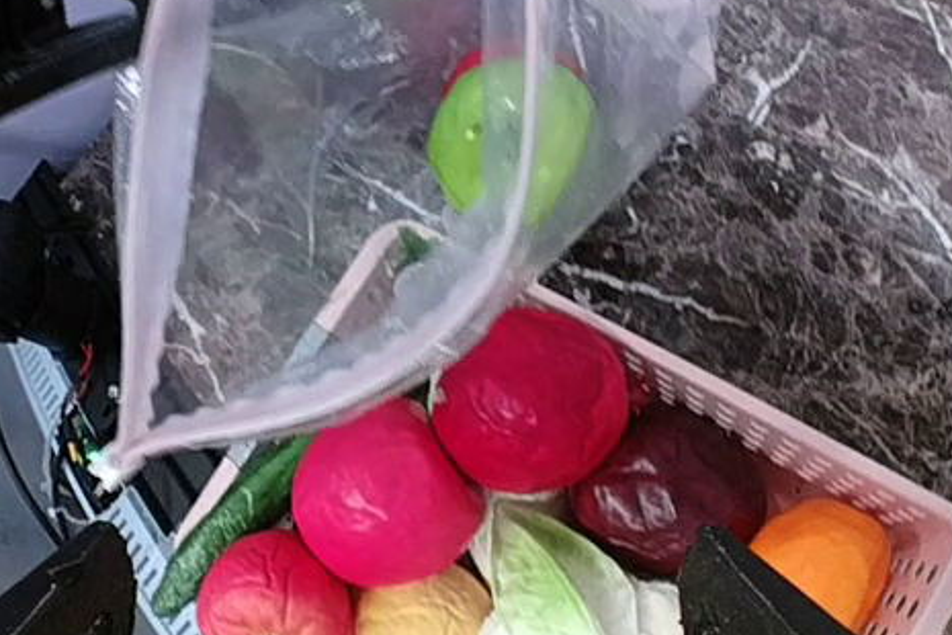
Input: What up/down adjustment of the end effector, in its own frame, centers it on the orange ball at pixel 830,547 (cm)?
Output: 10.5 centimetres down
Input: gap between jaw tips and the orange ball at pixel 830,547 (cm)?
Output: 19.6 centimetres
